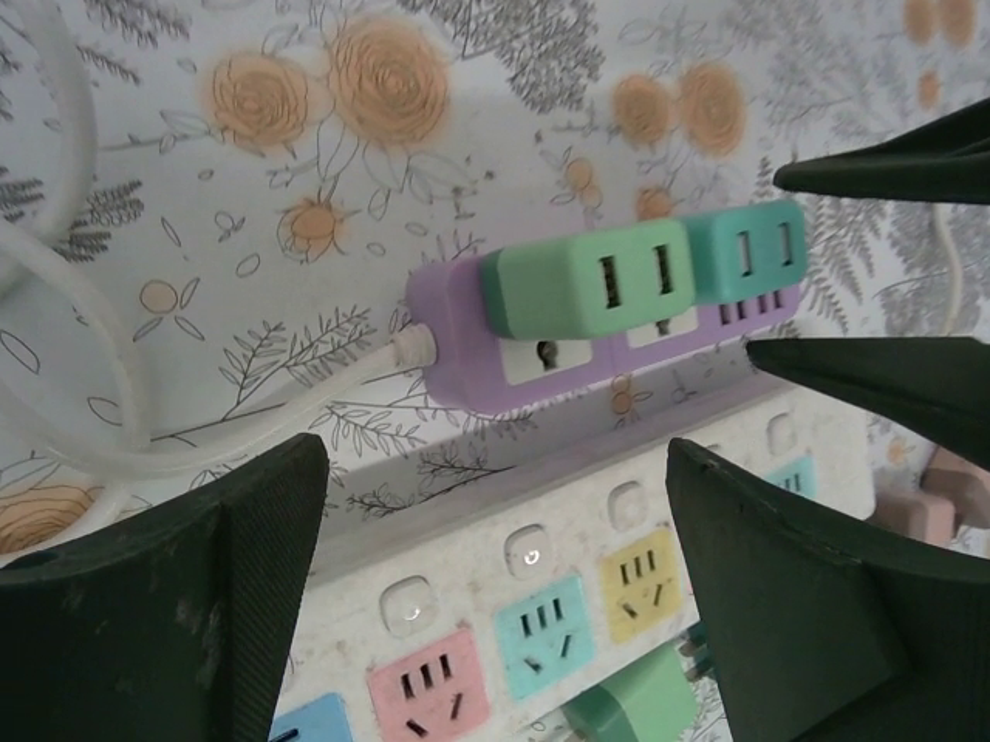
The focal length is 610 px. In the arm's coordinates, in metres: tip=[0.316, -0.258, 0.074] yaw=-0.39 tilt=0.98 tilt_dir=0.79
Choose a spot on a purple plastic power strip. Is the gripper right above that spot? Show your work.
Purple plastic power strip: pixel (472, 377)
Where the gripper would land: (403, 427)
Offset right in the picture ≈ 0.011 m
Offset up in the picture ≈ 0.018 m
Picture right, in the arm's axes = (cos(yaw), sin(yaw)) = (cos(-0.39), sin(-0.39)) = (0.925, -0.380)
Picture up, in the arm's axes = (-sin(yaw), cos(yaw)) = (0.380, 0.925)
Move = offset right * picture right + offset up * picture up = 0.011 * (0.925, -0.380) + 0.018 * (0.380, 0.925) = (0.017, 0.012) m
Target = tip + move = (0.316, -0.258) + (0.017, 0.012) = (0.333, -0.246) m
Length of the move = sqrt(0.017^2 + 0.012^2) = 0.021 m
Lined up (within 0.02 m)? 0.021 >= 0.02, so no
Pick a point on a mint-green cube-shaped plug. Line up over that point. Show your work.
Mint-green cube-shaped plug: pixel (607, 282)
Where the gripper would land: (403, 427)
Offset right in the picture ≈ 0.023 m
Offset up in the picture ≈ 0.041 m
Picture right, in the arm's axes = (cos(yaw), sin(yaw)) = (cos(-0.39), sin(-0.39)) = (0.925, -0.380)
Picture up, in the arm's axes = (-sin(yaw), cos(yaw)) = (0.380, 0.925)
Move = offset right * picture right + offset up * picture up = 0.023 * (0.925, -0.380) + 0.041 * (0.380, 0.925) = (0.037, 0.029) m
Target = tip + move = (0.316, -0.258) + (0.037, 0.029) = (0.353, -0.229) m
Length of the move = sqrt(0.037^2 + 0.029^2) = 0.047 m
Lined up already (within 0.02 m)? 0.047 >= 0.02, so no
